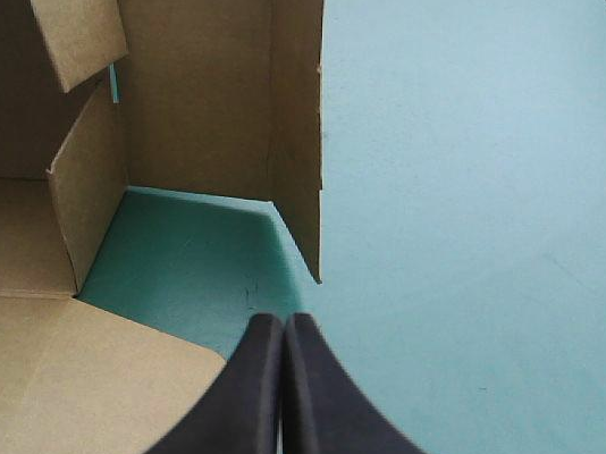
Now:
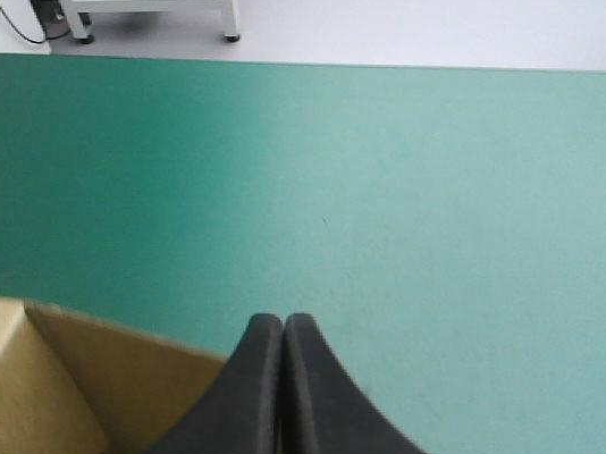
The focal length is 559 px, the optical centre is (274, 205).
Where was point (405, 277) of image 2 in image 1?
[359, 80]
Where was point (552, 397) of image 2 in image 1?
[479, 141]
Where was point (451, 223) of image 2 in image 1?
[396, 52]
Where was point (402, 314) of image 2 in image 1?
[356, 99]
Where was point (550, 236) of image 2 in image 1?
[478, 59]
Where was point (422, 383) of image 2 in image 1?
[373, 134]
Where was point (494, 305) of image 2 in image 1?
[432, 94]
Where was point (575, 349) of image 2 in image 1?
[498, 116]
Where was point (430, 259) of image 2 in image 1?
[379, 71]
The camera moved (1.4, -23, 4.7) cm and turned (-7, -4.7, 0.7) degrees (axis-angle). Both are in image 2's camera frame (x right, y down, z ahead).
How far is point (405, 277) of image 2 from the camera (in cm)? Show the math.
Match in image 1: (359, 80)
Lens distortion: small
Without the rotation = (359, 80) rotated by (7, 4.7, -0.7) degrees = (409, 2)
Parallax in y = 2 - 277 = -275 px
Pixels from centre = 2 - 205 = -203 px
Depth = (focal length * move down - pixels from centre * move ahead) / parallax = (559 * (-23) - (-203) * 4.7) / (-275) = (-12857 - (-954.1)) / (-275) = -11902.9 / (-275) = 43.3 cm
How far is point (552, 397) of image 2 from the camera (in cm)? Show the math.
Match in image 1: (479, 141)
Lens distortion: small
Without the rotation = (479, 141) rotated by (7, 4.7, -0.7) degrees = (537, 64)
Parallax in y = 64 - 397 = -333 px
Pixels from centre = 64 - 205 = -141 px
Depth = (focal length * move down - pixels from centre * move ahead) / parallax = (559 * (-23) - (-141) * 4.7) / (-333) = (-12857 - (-662.7)) / (-333) = -12194.3 / (-333) = 36.6 cm
